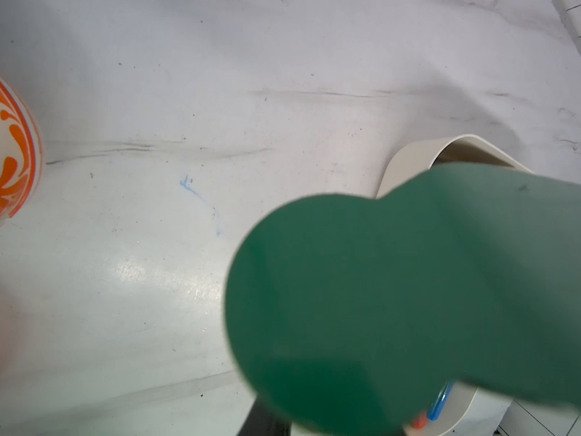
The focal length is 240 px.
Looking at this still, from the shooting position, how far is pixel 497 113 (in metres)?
0.322

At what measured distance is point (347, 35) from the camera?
239mm

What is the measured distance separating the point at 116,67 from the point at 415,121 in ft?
0.977

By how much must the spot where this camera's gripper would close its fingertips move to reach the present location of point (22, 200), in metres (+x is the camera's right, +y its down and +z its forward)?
(-0.164, -0.060, 0.063)

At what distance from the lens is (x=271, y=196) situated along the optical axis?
259 millimetres

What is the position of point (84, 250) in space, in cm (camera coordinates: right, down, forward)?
(-17.4, 2.6, 22.6)

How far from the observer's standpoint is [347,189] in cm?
28.3

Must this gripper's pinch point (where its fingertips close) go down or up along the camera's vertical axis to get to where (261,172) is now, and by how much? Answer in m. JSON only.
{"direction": "up", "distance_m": 0.093}

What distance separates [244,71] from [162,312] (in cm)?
23.1

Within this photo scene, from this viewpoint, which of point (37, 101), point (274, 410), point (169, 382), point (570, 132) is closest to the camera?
point (274, 410)

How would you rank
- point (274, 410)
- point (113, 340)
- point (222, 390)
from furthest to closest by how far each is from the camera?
point (222, 390) > point (113, 340) > point (274, 410)

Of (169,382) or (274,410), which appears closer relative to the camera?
(274,410)

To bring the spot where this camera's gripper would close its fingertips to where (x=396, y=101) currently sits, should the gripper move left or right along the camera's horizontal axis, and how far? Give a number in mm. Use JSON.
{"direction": "right", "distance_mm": 114}

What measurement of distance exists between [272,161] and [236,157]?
0.116 feet

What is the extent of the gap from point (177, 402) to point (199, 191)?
0.747ft

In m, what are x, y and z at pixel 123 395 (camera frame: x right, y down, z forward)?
(-0.170, 0.171, 0.268)

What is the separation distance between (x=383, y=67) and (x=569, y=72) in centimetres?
35.2

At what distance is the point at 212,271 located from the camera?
0.857 feet

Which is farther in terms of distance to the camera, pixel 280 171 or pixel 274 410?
pixel 280 171

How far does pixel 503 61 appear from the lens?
30.3cm

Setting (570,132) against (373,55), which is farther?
(570,132)

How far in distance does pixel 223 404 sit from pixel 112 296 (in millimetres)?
181

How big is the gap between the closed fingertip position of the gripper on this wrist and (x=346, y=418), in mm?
22

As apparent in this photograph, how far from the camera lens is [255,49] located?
222 millimetres

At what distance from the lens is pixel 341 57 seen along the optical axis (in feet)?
0.799

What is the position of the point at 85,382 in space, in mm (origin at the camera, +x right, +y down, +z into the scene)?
(-196, 148, 254)

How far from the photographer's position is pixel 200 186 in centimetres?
23.8
